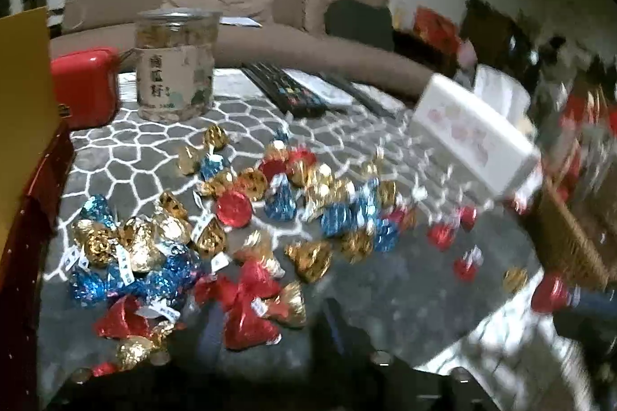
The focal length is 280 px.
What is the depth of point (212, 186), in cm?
16.8
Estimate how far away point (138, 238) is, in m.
0.12
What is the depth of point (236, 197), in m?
0.16
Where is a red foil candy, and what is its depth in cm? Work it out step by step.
Pixel: (234, 212)
Endpoints: (215, 203), (252, 214)
Span in the image = √((252 - 215)² + (214 - 203)²) = 39 px
Physical span ≈ 2.3 cm
Distance = focal length × physical span / span in the image = 280 × 2.3 / 39 = 16.5 cm
